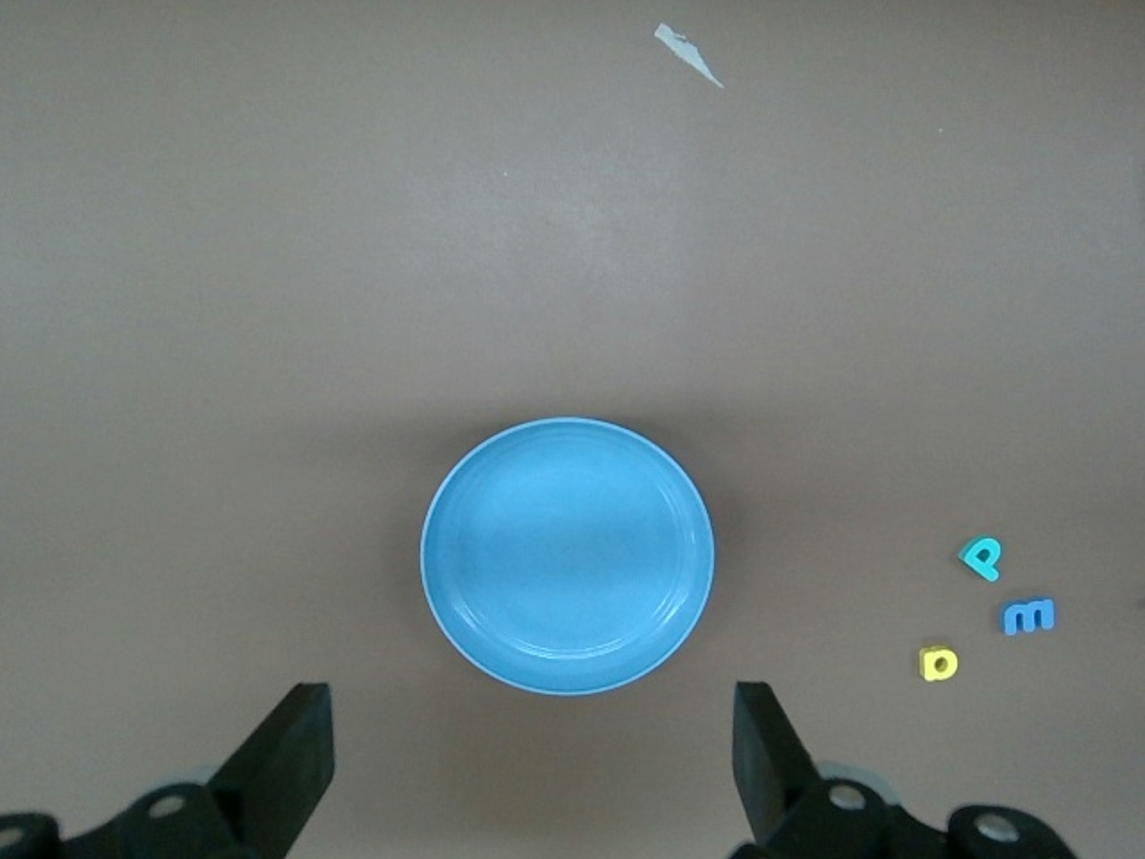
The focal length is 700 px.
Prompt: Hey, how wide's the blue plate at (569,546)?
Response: The breadth of the blue plate at (569,546) is about 19.7 cm.

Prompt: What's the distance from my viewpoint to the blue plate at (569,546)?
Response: The blue plate at (569,546) has a depth from the camera of 48.5 cm.

